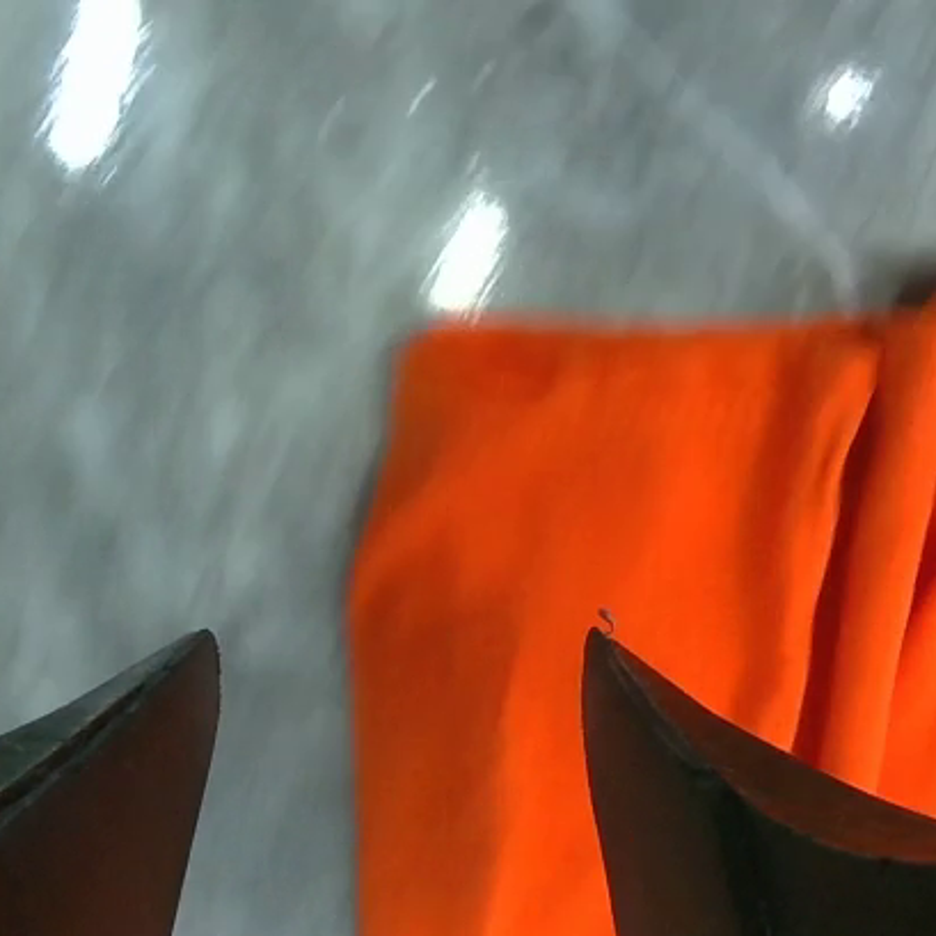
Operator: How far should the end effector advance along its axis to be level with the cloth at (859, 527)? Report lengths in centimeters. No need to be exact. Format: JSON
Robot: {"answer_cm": 3}
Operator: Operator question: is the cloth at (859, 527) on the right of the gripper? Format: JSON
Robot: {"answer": true}
